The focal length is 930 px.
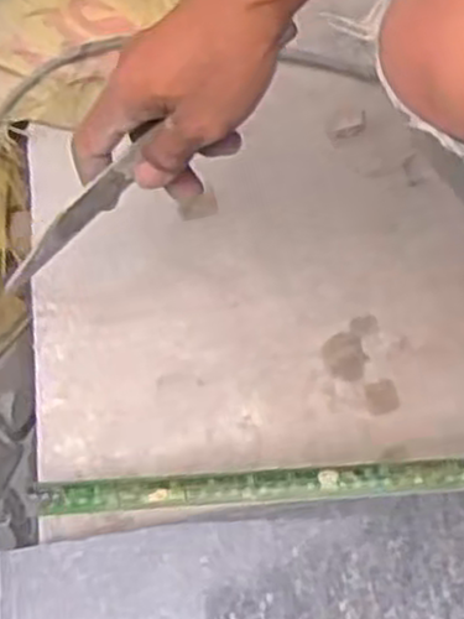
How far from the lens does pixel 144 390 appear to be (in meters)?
0.724

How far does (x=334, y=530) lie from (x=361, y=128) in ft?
1.083

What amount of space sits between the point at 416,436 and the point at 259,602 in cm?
16.4

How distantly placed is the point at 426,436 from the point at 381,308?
0.105 metres

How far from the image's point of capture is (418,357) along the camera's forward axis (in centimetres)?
73.1

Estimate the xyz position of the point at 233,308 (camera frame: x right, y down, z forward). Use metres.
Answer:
(0.001, -0.002, 0.750)

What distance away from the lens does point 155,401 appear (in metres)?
0.721

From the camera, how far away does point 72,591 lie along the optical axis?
0.661 meters

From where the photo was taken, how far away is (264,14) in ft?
1.451

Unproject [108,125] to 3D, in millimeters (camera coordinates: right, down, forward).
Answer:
(-67, -99, 496)

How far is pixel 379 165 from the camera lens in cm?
79.5

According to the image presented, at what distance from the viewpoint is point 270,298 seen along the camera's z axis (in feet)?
2.474

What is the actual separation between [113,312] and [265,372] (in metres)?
0.128

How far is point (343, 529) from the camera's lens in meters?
0.667

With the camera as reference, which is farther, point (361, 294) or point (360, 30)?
point (361, 294)

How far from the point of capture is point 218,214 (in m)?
0.776

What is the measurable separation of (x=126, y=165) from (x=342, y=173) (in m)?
0.306

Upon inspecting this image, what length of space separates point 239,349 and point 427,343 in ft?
0.483

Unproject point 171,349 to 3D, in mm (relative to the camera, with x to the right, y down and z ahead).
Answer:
(-46, 29, 737)
